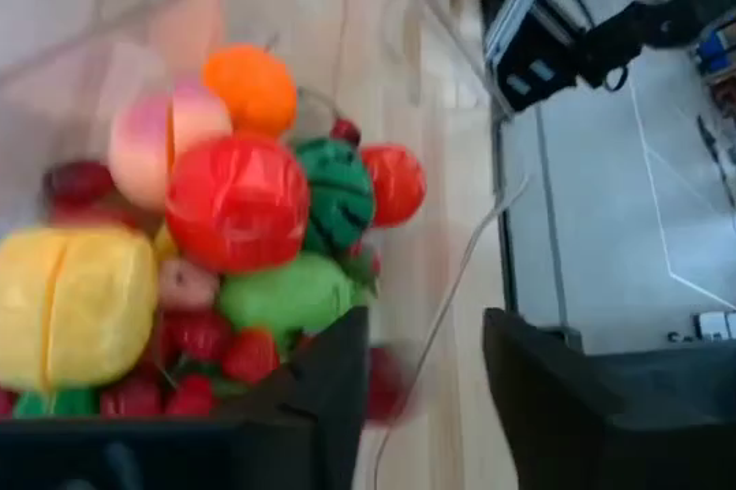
The small red strawberry seen at (251, 359) lies to the gripper's left.
The fingertips would draw level with the red cherry seen at (78, 182) after a forward move of 3.2 in.
The TCP must translate sideways to align with the red cherry seen at (78, 182), by 5.4 in to the left.
Relative to the camera, the small red strawberry seen at (251, 359) sits at a depth of 7.0 in.
